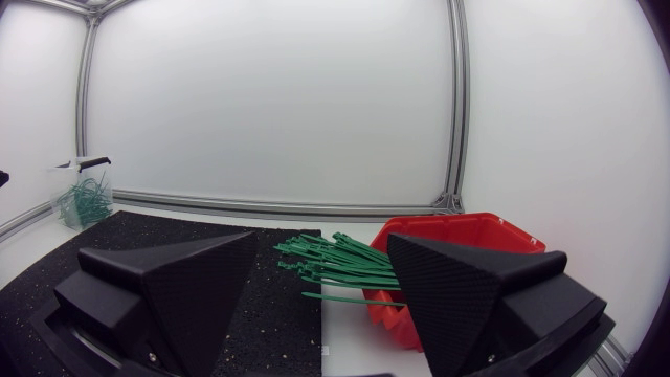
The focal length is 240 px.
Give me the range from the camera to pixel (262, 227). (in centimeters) 51.8 cm
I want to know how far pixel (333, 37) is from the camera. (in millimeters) 544 mm
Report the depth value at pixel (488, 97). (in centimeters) 45.7 cm
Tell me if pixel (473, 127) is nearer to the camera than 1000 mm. yes
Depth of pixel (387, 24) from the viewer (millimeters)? 535 mm
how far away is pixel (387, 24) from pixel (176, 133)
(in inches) 26.5 in
